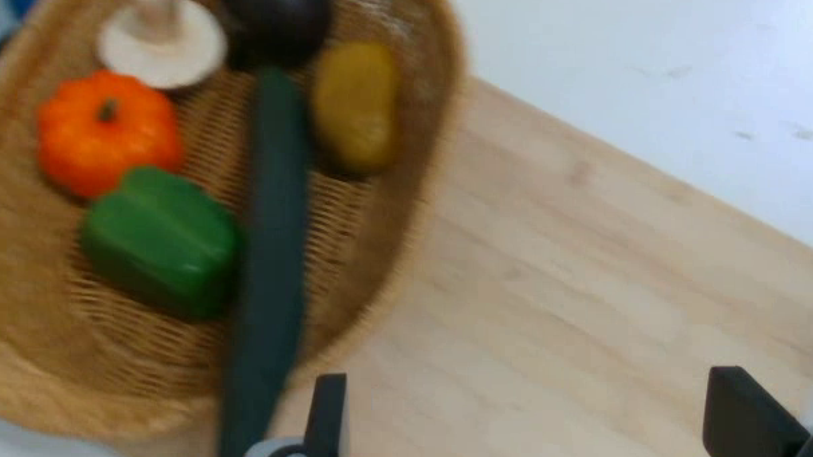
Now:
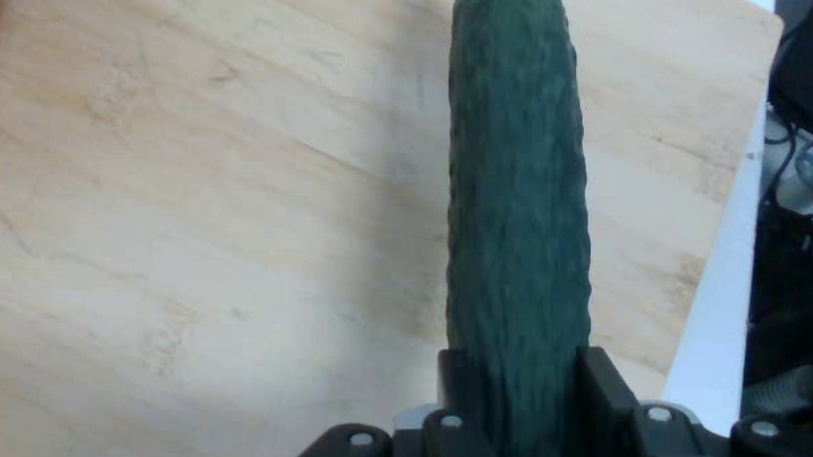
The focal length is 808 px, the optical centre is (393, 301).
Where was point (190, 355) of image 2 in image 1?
[486, 429]
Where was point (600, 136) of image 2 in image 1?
[737, 332]
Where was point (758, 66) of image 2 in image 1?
out of view
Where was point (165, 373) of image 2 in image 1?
[472, 436]
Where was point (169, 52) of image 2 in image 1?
[482, 259]
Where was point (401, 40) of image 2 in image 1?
[615, 263]
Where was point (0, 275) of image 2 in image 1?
[387, 370]
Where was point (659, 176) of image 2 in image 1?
[775, 361]
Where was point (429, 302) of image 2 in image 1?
[626, 418]
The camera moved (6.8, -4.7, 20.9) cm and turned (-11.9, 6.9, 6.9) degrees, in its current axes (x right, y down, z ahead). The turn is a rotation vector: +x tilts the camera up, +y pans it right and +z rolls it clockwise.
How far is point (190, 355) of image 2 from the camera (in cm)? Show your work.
Same point in image 1: (486, 429)
Lens distortion: small
Corrected for the turn = (486, 429) rotated by (11.9, -6.9, -6.9) degrees = (392, 254)
Disparity in x = 392 - 190 = 202 px
Pixels from centre = 392 - 393 = -1 px
Depth = (focal length · move right - pixels from centre · move ahead) / disparity = (808 · 6.8 - (-1) · 20.9) / 202 = (5494.4 - (-20.9)) / 202 = 5515.3 / 202 = 27.3 cm
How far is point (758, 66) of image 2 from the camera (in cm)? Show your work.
Same point in image 1: out of view, so can't triangulate
Estimated depth ≈ 33.7 cm
